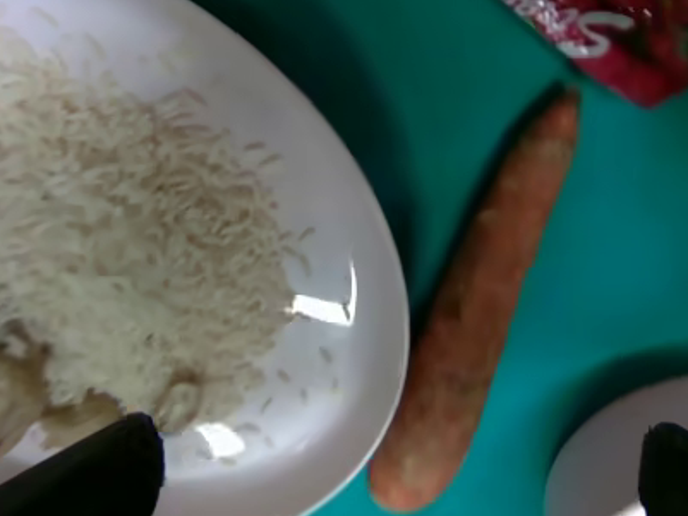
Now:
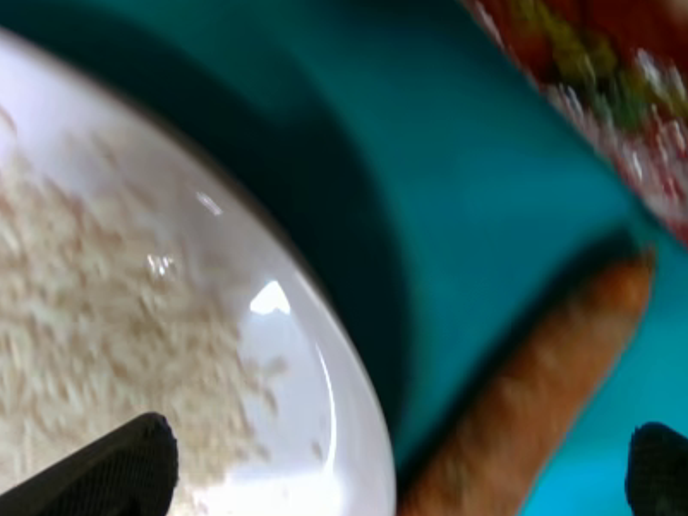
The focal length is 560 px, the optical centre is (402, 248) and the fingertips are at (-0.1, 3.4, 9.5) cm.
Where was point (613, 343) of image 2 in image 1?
[557, 165]
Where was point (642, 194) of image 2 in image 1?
[559, 45]
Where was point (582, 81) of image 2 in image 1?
out of view
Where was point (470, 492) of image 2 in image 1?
[466, 301]
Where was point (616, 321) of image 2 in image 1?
[556, 146]
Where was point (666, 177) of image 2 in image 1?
[571, 27]
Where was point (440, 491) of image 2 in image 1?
[443, 311]
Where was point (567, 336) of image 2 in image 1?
[522, 166]
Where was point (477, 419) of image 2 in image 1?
[466, 246]
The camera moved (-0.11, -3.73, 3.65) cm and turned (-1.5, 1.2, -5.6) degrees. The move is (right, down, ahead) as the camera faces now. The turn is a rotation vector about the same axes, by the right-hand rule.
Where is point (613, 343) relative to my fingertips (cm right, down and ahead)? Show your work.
Match in image 1: (557, 165)
Lens distortion: small
Corrected for the turn = (557, 165) rotated by (1.5, -1.2, 5.6) degrees = (553, 165)
Shift in y = 165 − 343 = -178 px
Pixels from centre = 165 − 248 = -83 px
Depth = (focal length × move down − pixels from centre × move ahead) ÷ shift = (560 × (-3.73) − (-83) × 3.65) ÷ (-178) = (-2088.8 − (-302.95)) ÷ (-178) = -1785.85 ÷ (-178) = 10.0 cm
Right of the camera = (x − centre x) × depth ÷ focal length = (613 − 402) × 10.0 ÷ 560 = 3.8 cm
Down from the camera = (y − centre y) × depth ÷ focal length = (343 − 248) × 10.0 ÷ 560 = 1.7 cm
Offset = (right, down, depth) − fingertips = (3.8, 1.7, 10.0) − (-0.1, 3.4, 9.5) = (3.9, -1.7, 0.5) cm
Is that point where the fingertips would close? maybe
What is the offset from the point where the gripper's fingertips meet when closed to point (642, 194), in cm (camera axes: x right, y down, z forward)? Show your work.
Match in image 1: (559, 45)
Lens distortion: small
Corrected for the turn = (559, 45) rotated by (1.5, -1.2, 5.6) degrees = (568, 45)
Shift in y = 45 − 194 = -149 px
Pixels from centre = 45 − 248 = -203 px
Depth = (focal length × move down − pixels from centre × move ahead) ÷ shift = (560 × (-3.73) − (-203) × 3.65) ÷ (-149) = (-2088.8 − (-740.95)) ÷ (-149) = -1347.85 ÷ (-149) = 9.0 cm
Right of the camera = (x − centre x) × depth ÷ focal length = (642 − 402) × 9.0 ÷ 560 = 3.9 cm
Down from the camera = (y − centre y) × depth ÷ focal length = (194 − 248) × 9.0 ÷ 560 = -0.9 cm
Offset = (right, down, depth) − fingertips = (3.9, -0.9, 9.0) − (-0.1, 3.4, 9.5) = (4.0, -4.3, -0.5) cm
Is that point where the fingertips would close? no
